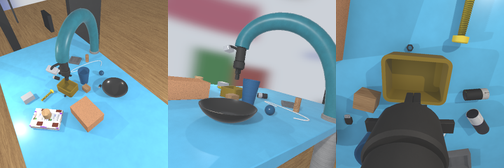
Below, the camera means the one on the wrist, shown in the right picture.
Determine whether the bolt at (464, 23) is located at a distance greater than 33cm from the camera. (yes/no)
No
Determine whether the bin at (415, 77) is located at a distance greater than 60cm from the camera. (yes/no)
No
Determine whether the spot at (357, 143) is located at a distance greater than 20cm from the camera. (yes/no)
Yes
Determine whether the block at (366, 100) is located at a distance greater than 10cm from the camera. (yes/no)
Yes
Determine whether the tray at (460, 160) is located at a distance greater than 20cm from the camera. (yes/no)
Yes
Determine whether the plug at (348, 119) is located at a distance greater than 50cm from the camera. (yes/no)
No
